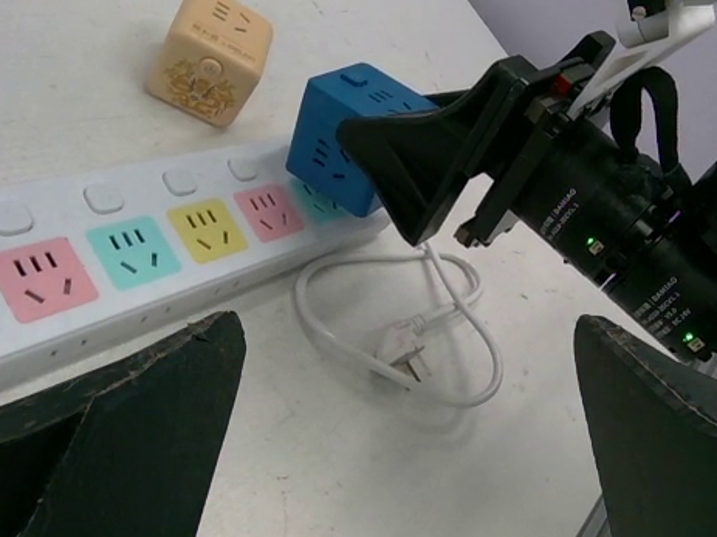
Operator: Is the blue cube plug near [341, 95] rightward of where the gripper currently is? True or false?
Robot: False.
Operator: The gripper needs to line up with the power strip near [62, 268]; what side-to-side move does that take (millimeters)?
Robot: Laterally, the power strip near [62, 268] lies away from the gripper tips by 156 mm to the left.
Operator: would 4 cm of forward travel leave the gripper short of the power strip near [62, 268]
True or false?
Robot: True.
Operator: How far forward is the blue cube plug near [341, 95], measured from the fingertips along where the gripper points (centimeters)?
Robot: Along the gripper's pointing direction, the blue cube plug near [341, 95] lies ahead of the fingertips by 19.1 cm.
